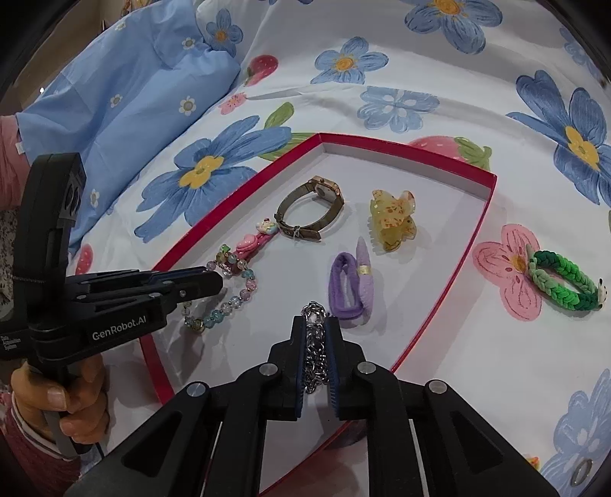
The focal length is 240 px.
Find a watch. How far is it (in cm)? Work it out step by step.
Location: (325, 189)
Edge pixels: (290, 236), (329, 180)
Apparent size = sqrt((329 - 290)^2 + (236 - 180)^2) = 68 px
True size ≈ 5.9 cm
Depth = focal length * true size / apparent size = 240 * 5.9 / 68 = 20.8 cm
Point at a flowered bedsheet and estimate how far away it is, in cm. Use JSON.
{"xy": [300, 78], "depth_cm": 35.7}
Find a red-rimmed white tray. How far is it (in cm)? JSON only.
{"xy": [453, 192], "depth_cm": 17.5}
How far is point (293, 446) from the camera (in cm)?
10.2
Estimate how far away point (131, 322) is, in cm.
8.4
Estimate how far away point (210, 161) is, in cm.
32.6
